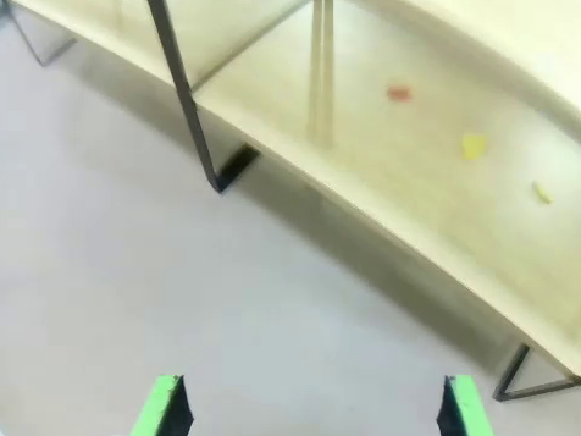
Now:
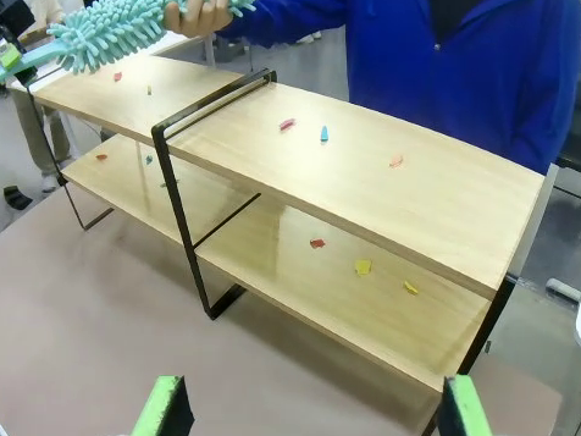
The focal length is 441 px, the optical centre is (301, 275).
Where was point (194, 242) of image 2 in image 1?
[193, 83]
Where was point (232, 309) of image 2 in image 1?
[248, 177]
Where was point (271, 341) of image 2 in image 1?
[305, 226]
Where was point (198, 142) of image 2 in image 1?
out of view
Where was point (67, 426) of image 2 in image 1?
[27, 357]
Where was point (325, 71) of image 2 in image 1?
out of view
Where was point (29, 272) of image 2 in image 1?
out of view
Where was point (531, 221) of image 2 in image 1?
out of view
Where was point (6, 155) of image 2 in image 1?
out of view
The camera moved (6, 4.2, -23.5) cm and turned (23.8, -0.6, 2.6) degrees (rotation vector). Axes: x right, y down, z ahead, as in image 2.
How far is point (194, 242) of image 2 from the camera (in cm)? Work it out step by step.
Same point in image 1: (193, 83)
Lens distortion: too large to triangulate
Depth: about 64.0 cm
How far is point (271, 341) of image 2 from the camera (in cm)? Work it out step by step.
Same point in image 1: (305, 226)
Lens distortion: small
Corrected for the turn = (305, 226) rotated by (-23.8, 0.6, -2.6) degrees = (312, 413)
Parallax in y = 413 - 341 = 72 px
Pixels from centre = 413 - 275 = 138 px
Depth = (focal length * move down - pixels from centre * move ahead) / parallax = (441 * 4.2 - 138 * (-23.5)) / 72 = (1852.2 - (-3243)) / 72 = 5095.2 / 72 = 70.8 cm
